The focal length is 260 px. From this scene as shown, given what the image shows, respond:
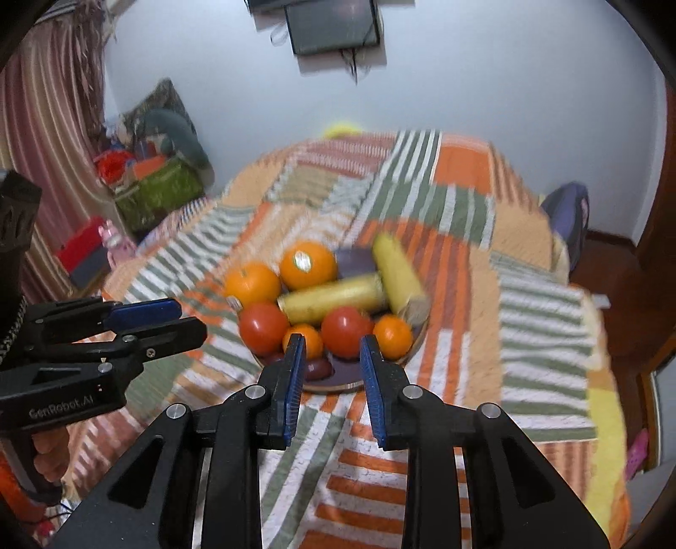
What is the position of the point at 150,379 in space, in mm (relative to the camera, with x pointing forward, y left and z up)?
(240, 214, -118)

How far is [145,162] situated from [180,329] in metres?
1.53

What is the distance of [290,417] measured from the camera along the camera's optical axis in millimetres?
72

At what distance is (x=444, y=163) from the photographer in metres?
0.46

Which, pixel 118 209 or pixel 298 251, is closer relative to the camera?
pixel 298 251

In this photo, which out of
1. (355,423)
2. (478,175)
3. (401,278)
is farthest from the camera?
(478,175)

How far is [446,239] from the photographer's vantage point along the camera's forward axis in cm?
35.2

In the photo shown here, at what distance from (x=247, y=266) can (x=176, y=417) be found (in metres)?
0.23

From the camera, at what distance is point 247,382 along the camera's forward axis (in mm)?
233

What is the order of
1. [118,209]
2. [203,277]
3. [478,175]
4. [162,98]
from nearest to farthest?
1. [203,277]
2. [478,175]
3. [162,98]
4. [118,209]

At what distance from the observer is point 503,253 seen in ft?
1.09

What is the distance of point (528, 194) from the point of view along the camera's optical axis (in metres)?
0.41

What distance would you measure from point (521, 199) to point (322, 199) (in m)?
0.38

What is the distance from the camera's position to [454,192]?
1.271ft

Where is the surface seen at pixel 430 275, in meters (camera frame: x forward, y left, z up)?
(0.295, -0.119, 0.006)

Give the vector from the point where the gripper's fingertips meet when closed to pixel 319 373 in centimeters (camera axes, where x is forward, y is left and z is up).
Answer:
(8.6, 1.1, -4.4)

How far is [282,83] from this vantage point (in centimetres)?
102.2

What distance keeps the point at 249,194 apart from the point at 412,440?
0.53 metres

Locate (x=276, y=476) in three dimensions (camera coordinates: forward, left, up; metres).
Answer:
(0.158, 0.042, -0.153)

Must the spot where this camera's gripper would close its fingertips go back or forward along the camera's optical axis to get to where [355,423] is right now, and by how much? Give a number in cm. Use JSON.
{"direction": "forward", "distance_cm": 5.7}

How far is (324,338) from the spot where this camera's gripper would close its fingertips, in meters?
0.10

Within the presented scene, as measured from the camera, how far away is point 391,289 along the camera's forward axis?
0.24 meters

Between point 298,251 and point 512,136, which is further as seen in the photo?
point 512,136

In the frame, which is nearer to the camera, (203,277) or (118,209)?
(203,277)

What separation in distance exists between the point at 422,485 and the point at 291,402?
1.88 inches

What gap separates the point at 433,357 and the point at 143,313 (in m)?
0.23

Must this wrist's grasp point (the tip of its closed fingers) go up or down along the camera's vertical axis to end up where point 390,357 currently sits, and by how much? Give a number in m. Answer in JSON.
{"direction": "down", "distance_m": 0.028}
